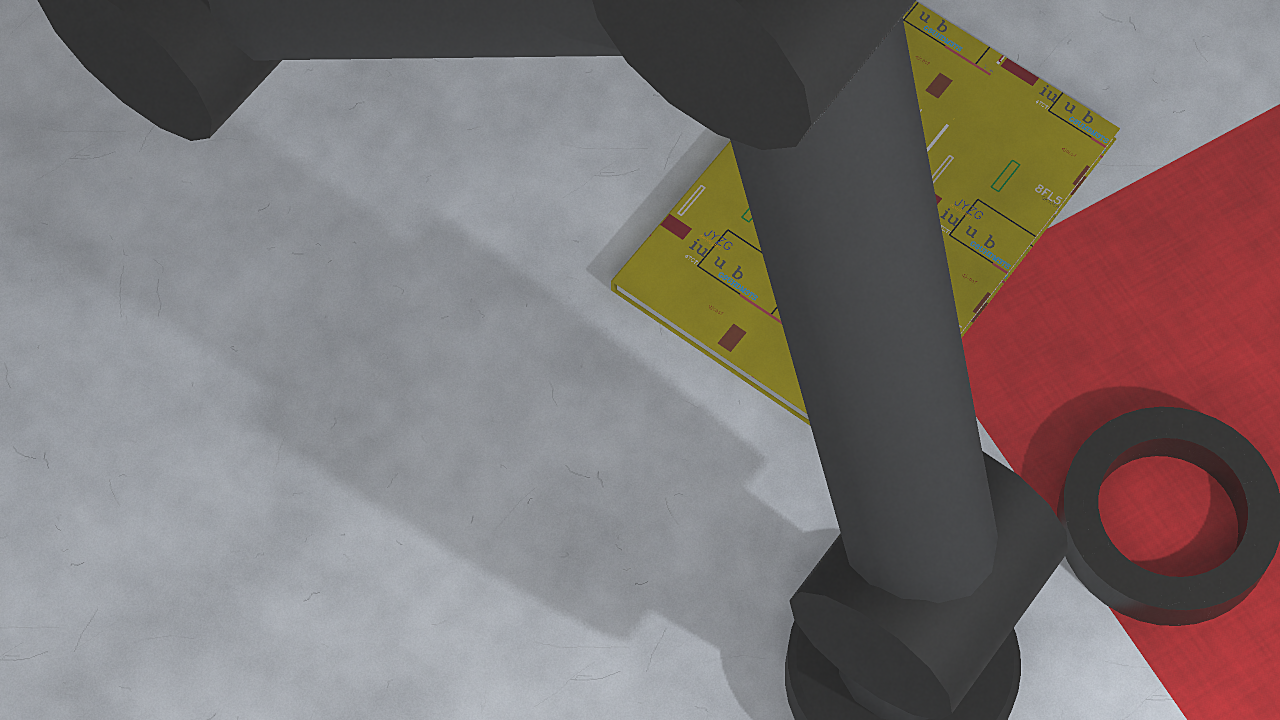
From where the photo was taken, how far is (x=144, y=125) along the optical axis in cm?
146.6

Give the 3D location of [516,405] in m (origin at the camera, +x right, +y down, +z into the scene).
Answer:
(-0.065, 0.024, 1.396)

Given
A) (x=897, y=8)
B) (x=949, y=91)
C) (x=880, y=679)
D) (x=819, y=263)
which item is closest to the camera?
(x=897, y=8)

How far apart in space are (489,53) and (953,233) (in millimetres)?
548

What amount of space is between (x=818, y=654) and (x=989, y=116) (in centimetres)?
33.5

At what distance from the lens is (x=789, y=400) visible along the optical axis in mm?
1384

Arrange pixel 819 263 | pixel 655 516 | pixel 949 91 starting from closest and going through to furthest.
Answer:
1. pixel 819 263
2. pixel 655 516
3. pixel 949 91

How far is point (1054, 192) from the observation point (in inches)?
56.58

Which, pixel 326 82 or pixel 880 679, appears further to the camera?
pixel 326 82

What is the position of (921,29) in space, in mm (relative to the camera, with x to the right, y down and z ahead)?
(157, -185, 1480)

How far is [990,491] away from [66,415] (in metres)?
0.51

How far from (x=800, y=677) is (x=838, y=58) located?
535 mm

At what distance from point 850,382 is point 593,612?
0.38 meters

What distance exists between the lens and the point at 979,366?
140.6cm

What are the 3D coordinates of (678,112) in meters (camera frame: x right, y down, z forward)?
(0.021, -0.137, 1.471)

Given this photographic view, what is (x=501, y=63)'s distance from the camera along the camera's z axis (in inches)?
58.43

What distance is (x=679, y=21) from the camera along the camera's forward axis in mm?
832

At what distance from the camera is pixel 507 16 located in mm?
897

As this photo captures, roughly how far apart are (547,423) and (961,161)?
27.0 centimetres

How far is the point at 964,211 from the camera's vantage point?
1.43m

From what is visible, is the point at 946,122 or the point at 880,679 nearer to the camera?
the point at 880,679

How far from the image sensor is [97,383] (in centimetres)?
140.0
